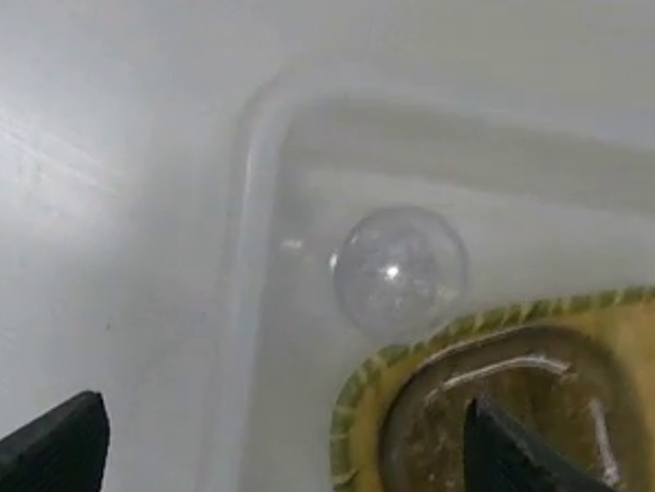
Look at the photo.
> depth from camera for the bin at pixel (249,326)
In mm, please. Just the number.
458
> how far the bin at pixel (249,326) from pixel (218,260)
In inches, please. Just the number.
1.5
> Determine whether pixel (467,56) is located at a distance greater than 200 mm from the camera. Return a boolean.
true
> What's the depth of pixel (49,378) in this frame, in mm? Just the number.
439
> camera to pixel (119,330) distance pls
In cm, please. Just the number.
44.6
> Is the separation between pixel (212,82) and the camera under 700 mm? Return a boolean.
true
